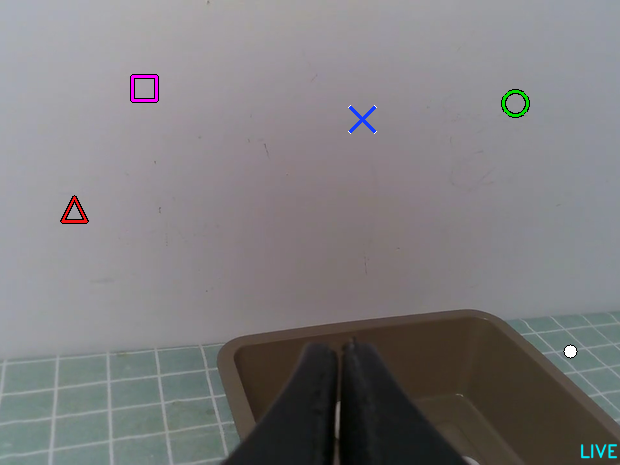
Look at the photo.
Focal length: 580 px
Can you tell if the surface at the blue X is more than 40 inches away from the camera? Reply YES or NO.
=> NO
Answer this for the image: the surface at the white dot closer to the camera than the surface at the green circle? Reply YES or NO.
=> NO
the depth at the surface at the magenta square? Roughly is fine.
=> 20 inches
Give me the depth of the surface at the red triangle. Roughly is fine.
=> 21 inches
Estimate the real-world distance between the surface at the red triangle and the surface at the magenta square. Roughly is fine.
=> 5 inches
